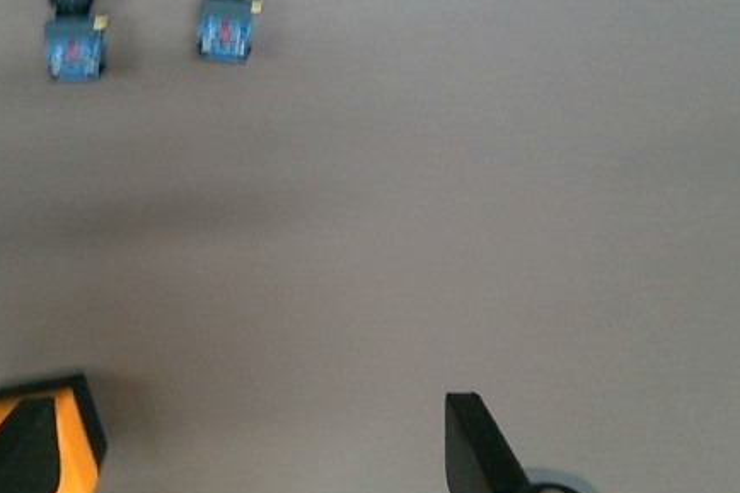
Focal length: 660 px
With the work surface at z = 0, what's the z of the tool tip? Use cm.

32.6 centimeters.

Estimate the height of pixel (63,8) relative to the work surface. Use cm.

2.3 centimeters.

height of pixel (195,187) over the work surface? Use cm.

0.0 centimeters.

